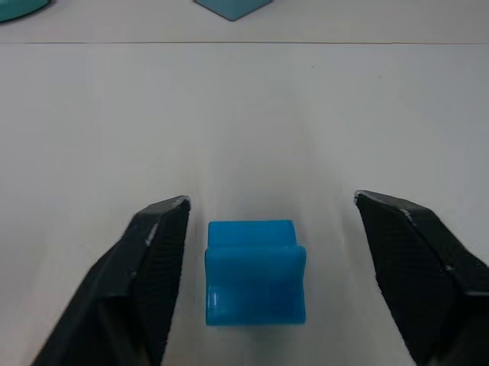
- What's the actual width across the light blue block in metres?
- 0.029 meters
